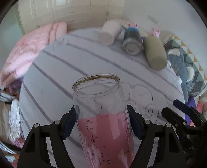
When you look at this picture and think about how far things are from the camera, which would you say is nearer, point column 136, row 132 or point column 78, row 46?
point column 136, row 132
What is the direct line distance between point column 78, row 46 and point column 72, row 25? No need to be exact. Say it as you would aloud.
one thousand six hundred ninety-nine millimetres
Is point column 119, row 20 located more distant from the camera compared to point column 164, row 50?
yes
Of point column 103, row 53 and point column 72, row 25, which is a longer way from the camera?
point column 72, row 25
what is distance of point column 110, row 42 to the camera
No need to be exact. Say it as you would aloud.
two hundred twenty-eight millimetres
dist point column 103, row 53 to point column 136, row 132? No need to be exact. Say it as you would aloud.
two hundred nine millimetres
